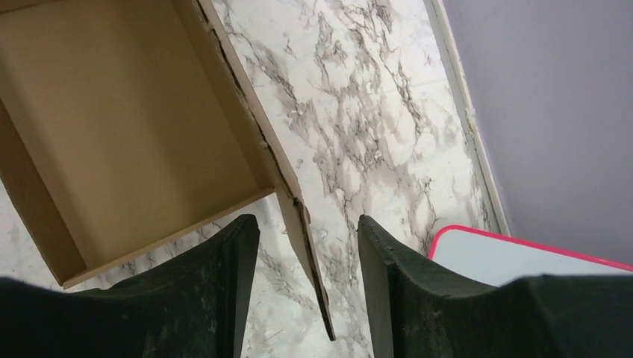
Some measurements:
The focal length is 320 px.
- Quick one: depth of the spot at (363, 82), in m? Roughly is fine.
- approximately 0.41 metres
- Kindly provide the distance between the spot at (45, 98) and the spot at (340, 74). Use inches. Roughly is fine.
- approximately 12 inches
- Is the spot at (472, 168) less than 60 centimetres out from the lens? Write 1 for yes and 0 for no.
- 1
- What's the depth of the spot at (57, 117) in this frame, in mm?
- approximately 301 millimetres
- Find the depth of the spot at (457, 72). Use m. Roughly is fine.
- approximately 0.47 metres
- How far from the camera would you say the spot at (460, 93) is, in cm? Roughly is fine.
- approximately 47 centimetres
